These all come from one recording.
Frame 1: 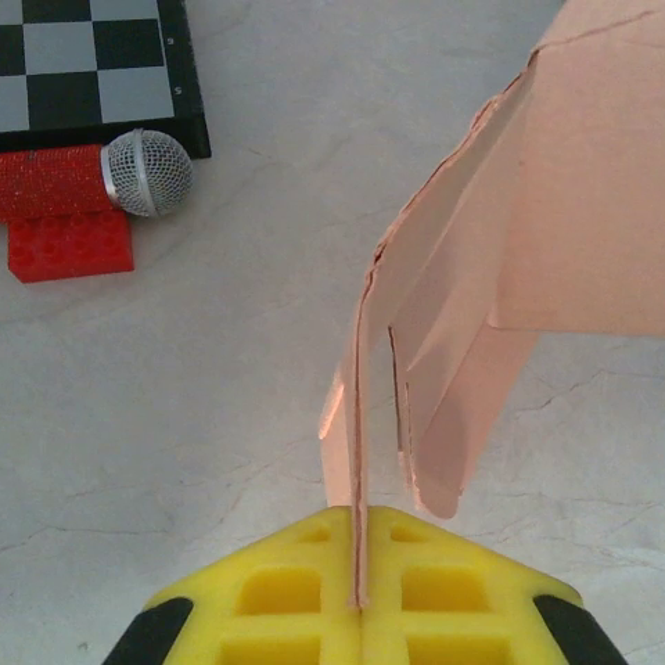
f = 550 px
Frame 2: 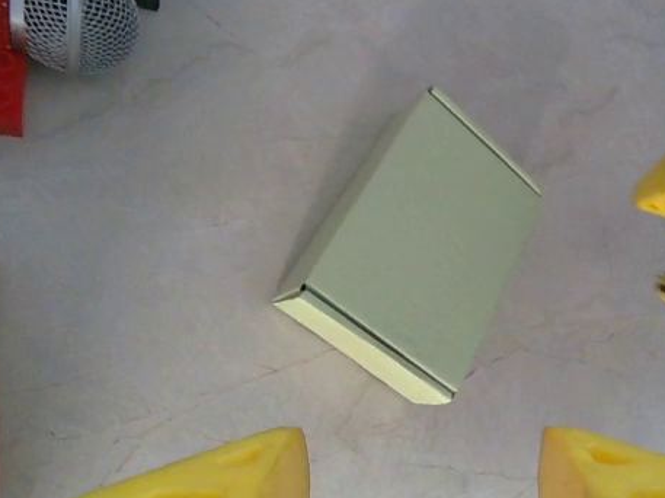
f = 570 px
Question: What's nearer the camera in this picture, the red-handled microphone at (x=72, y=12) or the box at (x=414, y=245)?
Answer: the red-handled microphone

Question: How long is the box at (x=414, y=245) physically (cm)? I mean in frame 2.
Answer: 15 centimeters

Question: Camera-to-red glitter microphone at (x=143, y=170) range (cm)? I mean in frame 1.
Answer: 30 centimeters

